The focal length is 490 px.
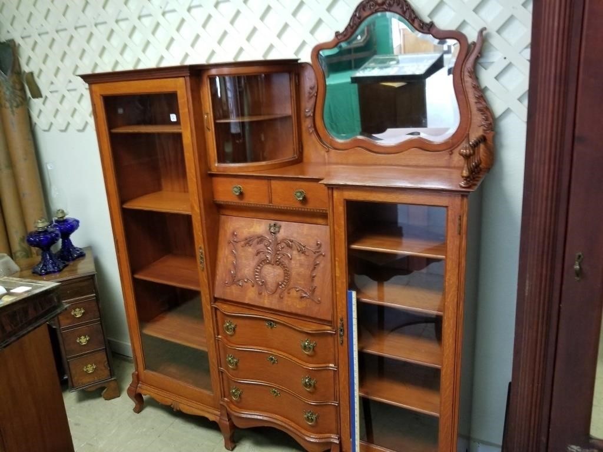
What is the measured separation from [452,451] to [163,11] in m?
1.93

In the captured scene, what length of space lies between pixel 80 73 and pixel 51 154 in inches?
20.2

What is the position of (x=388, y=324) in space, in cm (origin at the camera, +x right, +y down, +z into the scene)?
(27, 31, 155)

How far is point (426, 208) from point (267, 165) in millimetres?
609

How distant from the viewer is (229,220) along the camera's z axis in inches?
70.8

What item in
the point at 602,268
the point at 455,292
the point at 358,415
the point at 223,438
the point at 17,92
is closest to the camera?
the point at 602,268

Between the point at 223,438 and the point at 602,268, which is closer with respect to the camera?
the point at 602,268

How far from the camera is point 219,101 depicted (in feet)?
5.50

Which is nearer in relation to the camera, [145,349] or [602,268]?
[602,268]

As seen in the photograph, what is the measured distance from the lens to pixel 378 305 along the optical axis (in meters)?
1.52

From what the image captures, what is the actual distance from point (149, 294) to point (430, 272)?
1.28 m

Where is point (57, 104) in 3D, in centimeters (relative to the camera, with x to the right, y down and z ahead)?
(-121, -60, 243)

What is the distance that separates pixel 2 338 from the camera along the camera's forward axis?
4.07 ft

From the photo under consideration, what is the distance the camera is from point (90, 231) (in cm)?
257

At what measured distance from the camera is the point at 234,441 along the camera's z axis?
201 cm

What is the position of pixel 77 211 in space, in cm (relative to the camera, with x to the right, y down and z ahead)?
(-119, -8, 259)

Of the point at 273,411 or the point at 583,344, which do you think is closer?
the point at 583,344

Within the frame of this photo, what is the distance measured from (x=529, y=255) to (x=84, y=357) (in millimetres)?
1988

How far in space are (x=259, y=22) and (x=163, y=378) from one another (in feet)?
4.96

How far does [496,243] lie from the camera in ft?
5.30

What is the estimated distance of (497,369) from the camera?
5.69 ft

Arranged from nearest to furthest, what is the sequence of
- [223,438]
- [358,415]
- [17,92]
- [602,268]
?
[602,268]
[358,415]
[223,438]
[17,92]

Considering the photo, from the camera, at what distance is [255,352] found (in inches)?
70.2
